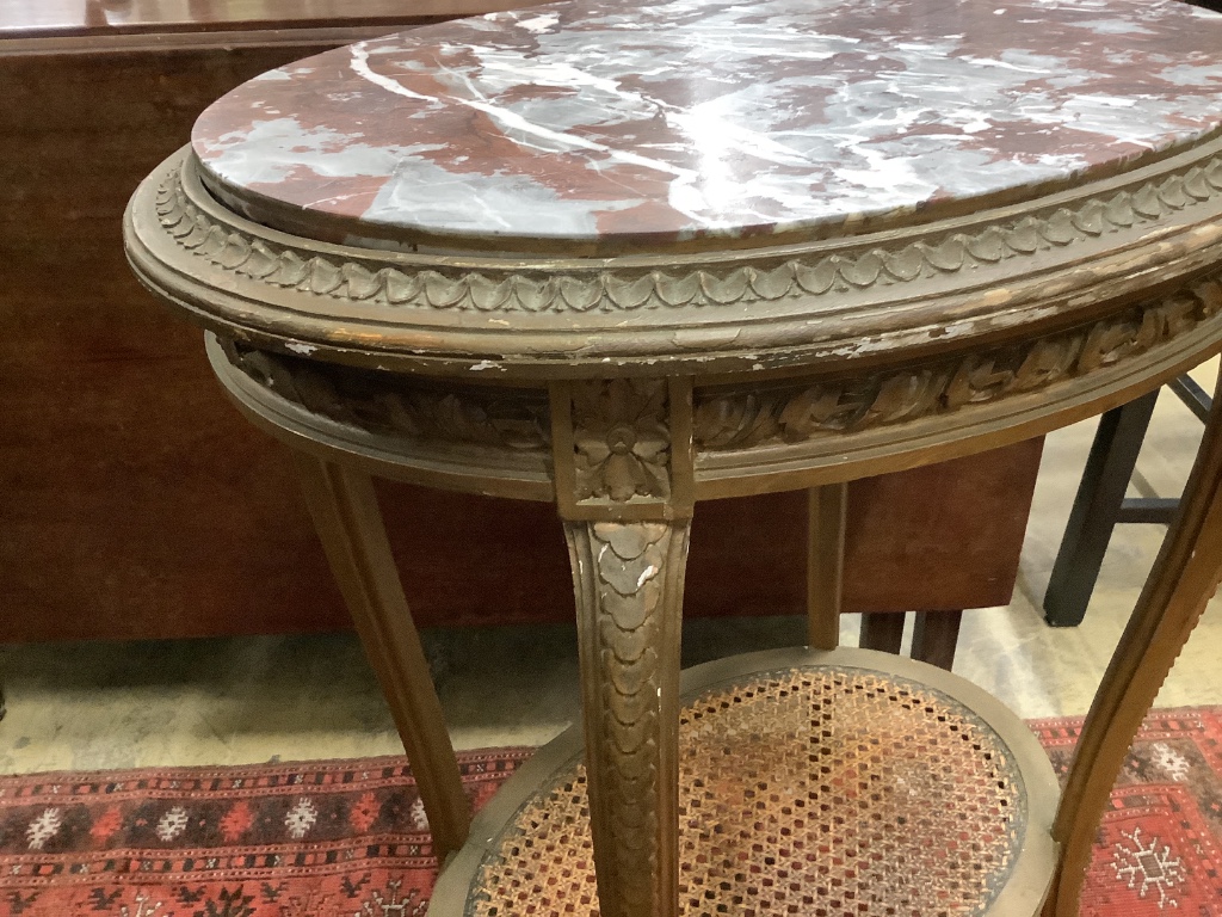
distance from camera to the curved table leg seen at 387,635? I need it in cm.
I'd estimate 91.1 cm.
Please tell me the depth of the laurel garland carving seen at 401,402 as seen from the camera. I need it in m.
I'd estimate 0.653 m.
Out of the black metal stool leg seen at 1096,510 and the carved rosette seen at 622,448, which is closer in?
Going with the carved rosette.
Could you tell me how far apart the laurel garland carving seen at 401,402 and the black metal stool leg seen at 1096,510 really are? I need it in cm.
Just about 96.2 cm.
